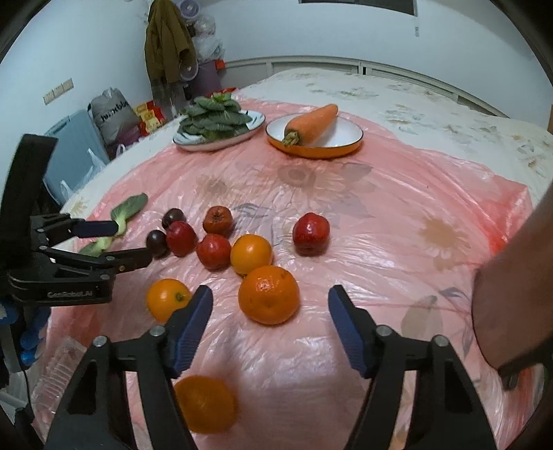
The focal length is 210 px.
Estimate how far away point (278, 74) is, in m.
0.903
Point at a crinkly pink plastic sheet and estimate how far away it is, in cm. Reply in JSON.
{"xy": [415, 219], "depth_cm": 19.9}
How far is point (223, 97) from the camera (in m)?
0.318
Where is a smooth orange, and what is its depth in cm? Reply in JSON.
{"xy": [269, 291], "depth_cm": 14.1}
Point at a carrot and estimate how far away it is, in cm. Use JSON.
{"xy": [304, 128], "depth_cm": 28.3}
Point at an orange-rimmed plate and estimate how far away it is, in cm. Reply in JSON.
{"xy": [342, 138], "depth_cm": 32.1}
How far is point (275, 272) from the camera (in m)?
0.150
